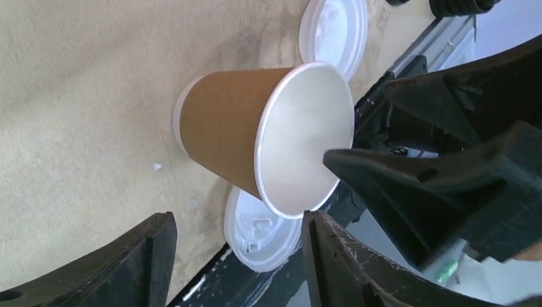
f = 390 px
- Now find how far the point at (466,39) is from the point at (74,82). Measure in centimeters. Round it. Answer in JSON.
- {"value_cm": 60}
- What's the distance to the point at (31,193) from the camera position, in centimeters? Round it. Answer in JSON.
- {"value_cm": 20}
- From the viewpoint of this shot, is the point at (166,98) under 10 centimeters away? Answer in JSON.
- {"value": false}
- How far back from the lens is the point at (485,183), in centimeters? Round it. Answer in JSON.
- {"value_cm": 14}
